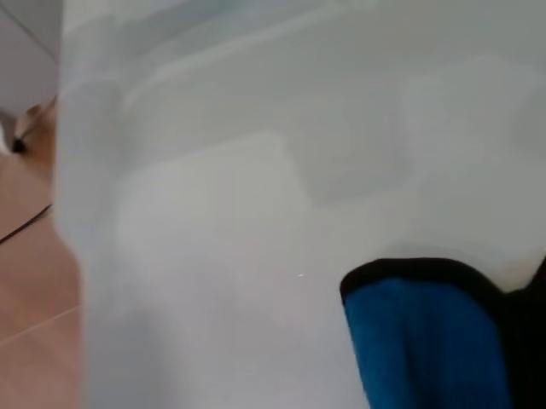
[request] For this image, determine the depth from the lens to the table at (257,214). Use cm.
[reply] 29.3
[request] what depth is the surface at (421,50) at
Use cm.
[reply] 28.9
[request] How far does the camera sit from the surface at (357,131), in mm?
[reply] 287
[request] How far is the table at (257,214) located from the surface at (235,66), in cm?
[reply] 11.4
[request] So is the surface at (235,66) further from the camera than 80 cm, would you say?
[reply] No.
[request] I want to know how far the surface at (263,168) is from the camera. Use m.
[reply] 0.305
